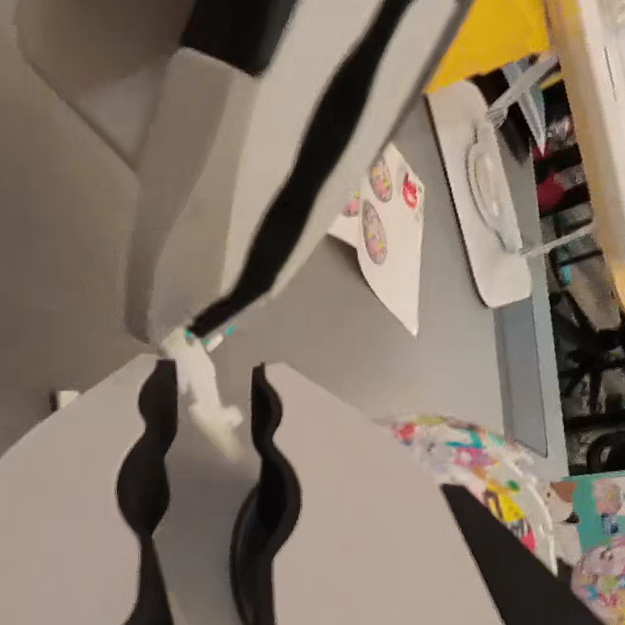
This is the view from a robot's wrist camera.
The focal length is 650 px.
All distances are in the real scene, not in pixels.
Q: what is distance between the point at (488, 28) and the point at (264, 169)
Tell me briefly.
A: Estimated: 0.476 m.
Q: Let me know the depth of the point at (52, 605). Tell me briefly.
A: I'd estimate 0.066 m.
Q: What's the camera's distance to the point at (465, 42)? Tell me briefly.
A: That's 0.557 m.
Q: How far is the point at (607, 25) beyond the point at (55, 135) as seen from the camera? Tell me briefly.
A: Close to 0.295 m.
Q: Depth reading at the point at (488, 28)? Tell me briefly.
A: 0.543 m or so.
